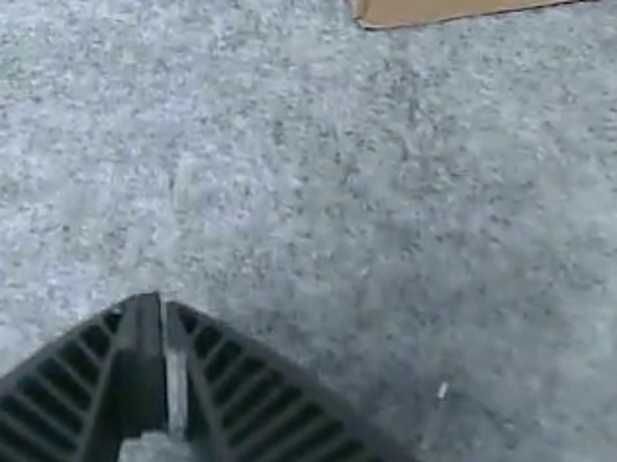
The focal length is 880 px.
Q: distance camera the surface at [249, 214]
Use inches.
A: About 7.8 inches
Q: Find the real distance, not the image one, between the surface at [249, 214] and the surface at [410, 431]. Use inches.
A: About 2.2 inches
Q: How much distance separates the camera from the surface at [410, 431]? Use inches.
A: About 7.2 inches
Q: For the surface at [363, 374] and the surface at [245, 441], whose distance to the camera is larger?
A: The surface at [363, 374]
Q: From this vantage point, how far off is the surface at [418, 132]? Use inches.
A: About 8.4 inches
